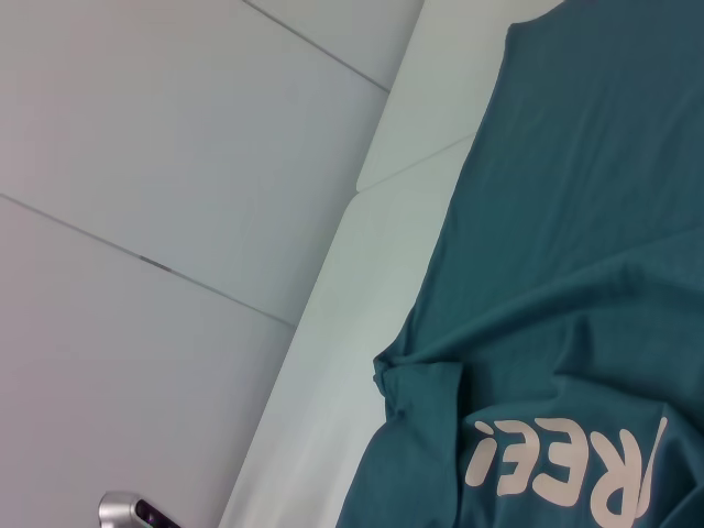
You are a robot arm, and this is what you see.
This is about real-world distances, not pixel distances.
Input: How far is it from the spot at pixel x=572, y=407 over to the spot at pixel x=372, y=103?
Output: Around 77.9 centimetres.
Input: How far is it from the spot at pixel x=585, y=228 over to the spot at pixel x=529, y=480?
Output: Around 17.1 centimetres.
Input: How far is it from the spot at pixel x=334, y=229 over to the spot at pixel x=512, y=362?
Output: Around 59.4 centimetres.
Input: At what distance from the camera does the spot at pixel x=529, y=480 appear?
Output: Around 39.2 centimetres.
